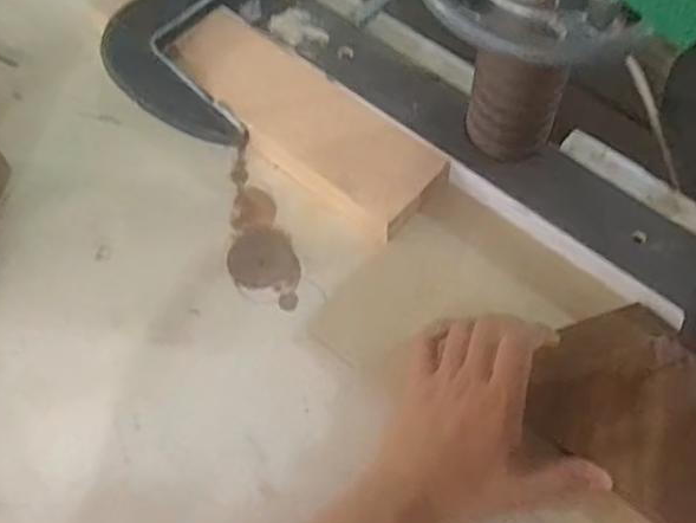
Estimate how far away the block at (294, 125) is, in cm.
59.7
